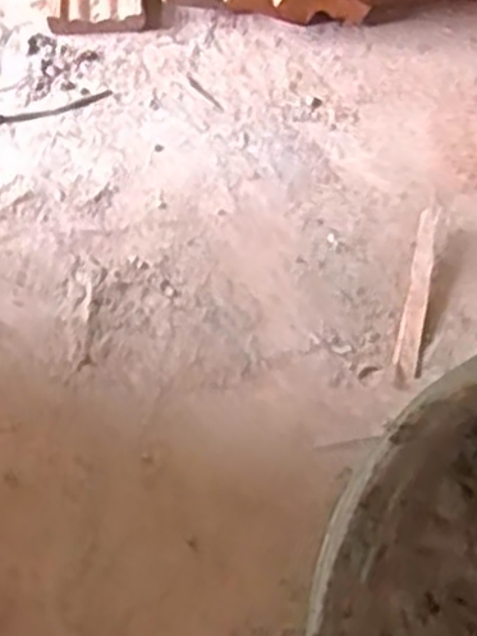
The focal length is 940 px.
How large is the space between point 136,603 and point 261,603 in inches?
2.38

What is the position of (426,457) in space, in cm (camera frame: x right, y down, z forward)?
(6.2, 4.5, 32.5)

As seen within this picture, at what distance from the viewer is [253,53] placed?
0.585 m

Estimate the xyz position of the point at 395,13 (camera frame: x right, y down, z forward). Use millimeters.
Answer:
(101, -196, 597)

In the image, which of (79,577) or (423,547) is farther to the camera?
(79,577)

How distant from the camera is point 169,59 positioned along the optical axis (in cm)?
58.1

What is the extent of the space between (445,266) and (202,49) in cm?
20.2

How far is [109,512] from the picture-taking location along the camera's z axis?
0.482 m

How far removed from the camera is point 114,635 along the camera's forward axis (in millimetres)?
464

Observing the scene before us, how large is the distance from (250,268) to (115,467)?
0.433 feet

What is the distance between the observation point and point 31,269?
527mm

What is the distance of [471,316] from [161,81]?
0.232 meters

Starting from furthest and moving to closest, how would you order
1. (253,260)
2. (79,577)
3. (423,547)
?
(253,260), (79,577), (423,547)

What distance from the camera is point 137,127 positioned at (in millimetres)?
564

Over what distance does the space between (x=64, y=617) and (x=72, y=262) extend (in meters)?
0.186

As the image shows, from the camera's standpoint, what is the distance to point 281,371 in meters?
0.511

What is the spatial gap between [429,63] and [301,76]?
3.14 inches

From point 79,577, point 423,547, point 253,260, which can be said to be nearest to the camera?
point 423,547

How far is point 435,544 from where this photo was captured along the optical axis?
334mm

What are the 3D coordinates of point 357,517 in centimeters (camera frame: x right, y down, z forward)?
(3.8, 6.3, 31.5)

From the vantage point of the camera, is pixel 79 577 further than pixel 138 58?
No

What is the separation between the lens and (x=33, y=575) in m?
0.471
